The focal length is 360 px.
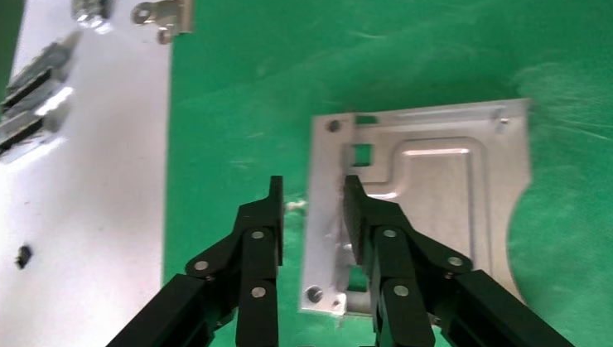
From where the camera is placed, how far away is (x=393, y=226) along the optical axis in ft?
0.41

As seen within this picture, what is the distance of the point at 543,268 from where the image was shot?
0.579ft

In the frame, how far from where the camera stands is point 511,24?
0.692 feet

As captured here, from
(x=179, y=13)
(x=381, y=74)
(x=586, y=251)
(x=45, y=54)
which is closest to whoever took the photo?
(x=586, y=251)

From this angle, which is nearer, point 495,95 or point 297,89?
point 495,95

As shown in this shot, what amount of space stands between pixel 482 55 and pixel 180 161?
21.1cm

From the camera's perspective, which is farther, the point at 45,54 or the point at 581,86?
the point at 45,54

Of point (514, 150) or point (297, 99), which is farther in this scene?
point (297, 99)

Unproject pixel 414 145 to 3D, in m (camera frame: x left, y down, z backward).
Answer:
(-0.061, -0.016, -0.206)

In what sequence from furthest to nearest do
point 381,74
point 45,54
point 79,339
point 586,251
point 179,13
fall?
point 45,54 > point 79,339 > point 179,13 > point 381,74 > point 586,251

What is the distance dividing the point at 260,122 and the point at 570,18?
0.19 m

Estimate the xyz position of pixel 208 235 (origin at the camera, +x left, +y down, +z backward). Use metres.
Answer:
(0.067, 0.043, -0.243)

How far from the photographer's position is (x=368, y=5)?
24.9 cm

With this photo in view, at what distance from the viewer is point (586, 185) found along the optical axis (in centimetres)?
18.0

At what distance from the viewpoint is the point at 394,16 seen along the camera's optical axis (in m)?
0.24

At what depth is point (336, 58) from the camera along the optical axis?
24.5cm

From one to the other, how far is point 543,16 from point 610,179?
9.6cm

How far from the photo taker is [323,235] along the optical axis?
193 millimetres

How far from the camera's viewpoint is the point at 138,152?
1.445ft

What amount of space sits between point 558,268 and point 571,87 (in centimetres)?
9.3

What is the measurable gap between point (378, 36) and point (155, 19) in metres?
0.21

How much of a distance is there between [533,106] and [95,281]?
45.9cm

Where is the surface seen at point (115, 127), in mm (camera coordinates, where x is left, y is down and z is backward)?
(255, -61, -469)
